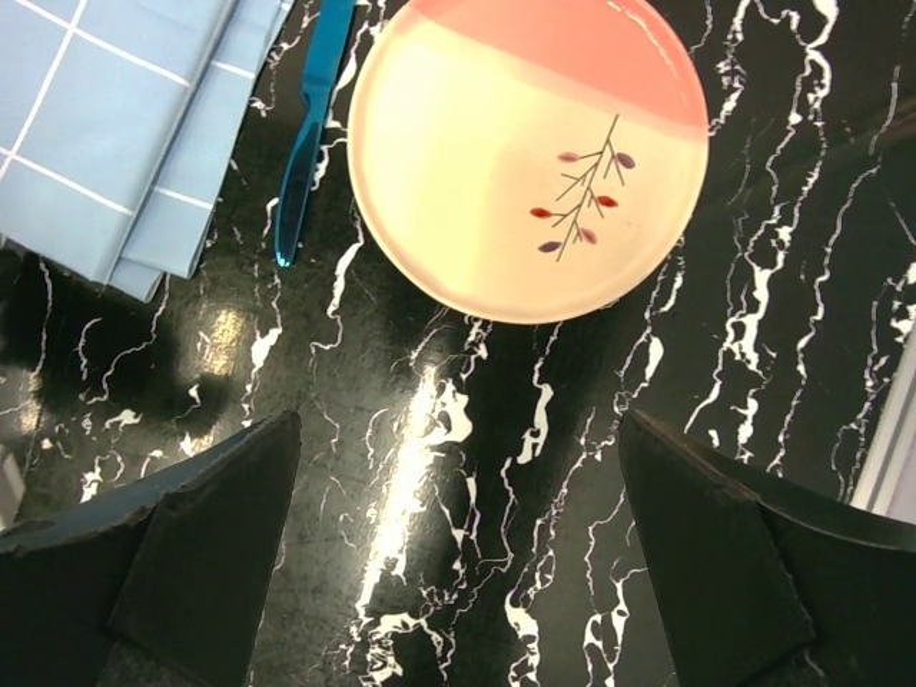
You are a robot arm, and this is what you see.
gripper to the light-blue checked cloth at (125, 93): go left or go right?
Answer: Left.
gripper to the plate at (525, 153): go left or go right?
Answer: Right.
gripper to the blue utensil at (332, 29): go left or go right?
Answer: Left.
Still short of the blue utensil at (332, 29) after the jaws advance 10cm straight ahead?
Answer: Yes.
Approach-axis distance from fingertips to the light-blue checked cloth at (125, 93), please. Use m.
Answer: Approx. 0.245m.
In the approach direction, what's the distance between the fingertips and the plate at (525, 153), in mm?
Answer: Approx. 222mm.
